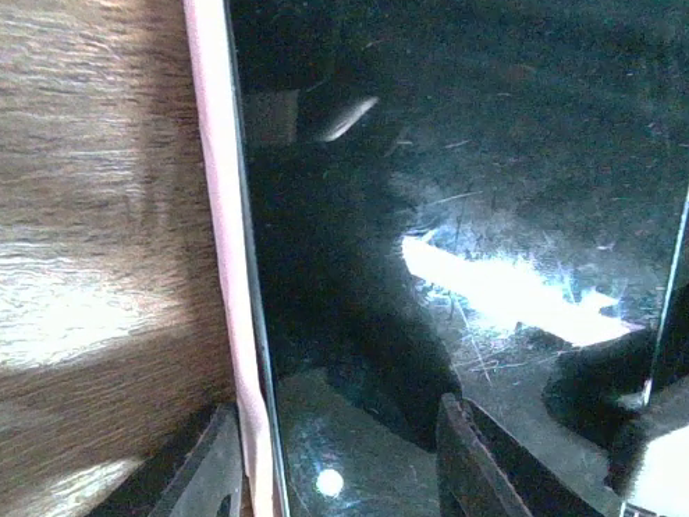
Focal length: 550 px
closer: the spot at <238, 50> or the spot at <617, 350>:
the spot at <238, 50>
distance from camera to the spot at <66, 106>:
6.0cm
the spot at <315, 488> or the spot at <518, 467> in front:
the spot at <518, 467>
